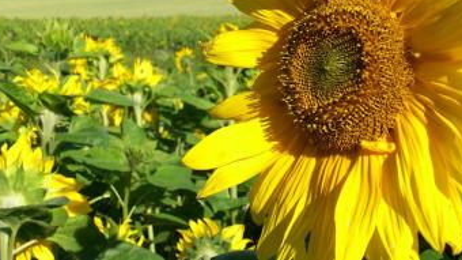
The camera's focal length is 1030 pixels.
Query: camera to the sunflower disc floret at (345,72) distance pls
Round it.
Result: 0.66 m.
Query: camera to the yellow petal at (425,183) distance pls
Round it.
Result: 0.60 m.
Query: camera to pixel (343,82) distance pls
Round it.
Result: 0.66 m.
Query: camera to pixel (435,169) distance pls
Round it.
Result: 0.61 m.
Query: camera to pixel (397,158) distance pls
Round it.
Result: 0.63 m.
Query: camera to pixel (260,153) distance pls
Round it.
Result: 0.69 m.
